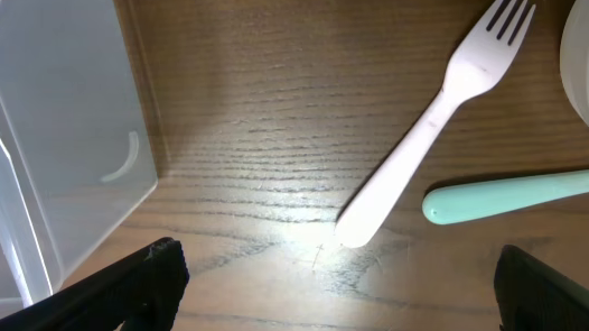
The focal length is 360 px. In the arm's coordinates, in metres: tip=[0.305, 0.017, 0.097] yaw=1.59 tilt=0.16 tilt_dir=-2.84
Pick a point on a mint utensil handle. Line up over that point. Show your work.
Mint utensil handle: pixel (466, 202)
Where the gripper would land: (345, 148)
Error right in the image ≈ 0.067 m
Error up in the image ≈ -0.029 m
Image right, in the arm's axes = (cos(yaw), sin(yaw)) = (cos(1.59), sin(1.59)) = (-0.019, 1.000)
Image up, in the arm's axes = (-sin(yaw), cos(yaw)) = (-1.000, -0.019)
Move = error right × image right + error up × image up = 0.067 × (-0.019, 1.000) + (-0.029) × (-1.000, -0.019) = (0.028, 0.068) m
Target = tip + move = (0.305, 0.017) + (0.028, 0.068) = (0.333, 0.085) m
Length of the move = √(0.028² + 0.068²) = 0.074 m
Lined up before moving (within 0.02 m)? 0.074 ≥ 0.02, so no
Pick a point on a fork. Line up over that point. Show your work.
Fork: pixel (480, 60)
Where the gripper would land: (345, 148)
Error right in the image ≈ 0.064 m
Error up in the image ≈ 0.049 m
Image right, in the arm's axes = (cos(yaw), sin(yaw)) = (cos(1.59), sin(1.59)) = (-0.019, 1.000)
Image up, in the arm's axes = (-sin(yaw), cos(yaw)) = (-1.000, -0.019)
Move = error right × image right + error up × image up = 0.064 × (-0.019, 1.000) + 0.049 × (-1.000, -0.019) = (-0.050, 0.063) m
Target = tip + move = (0.305, 0.017) + (-0.050, 0.063) = (0.255, 0.080) m
Length of the move = √((-0.050)² + 0.063²) = 0.080 m
Lined up before moving (within 0.02 m)? 0.080 ≥ 0.02, so no
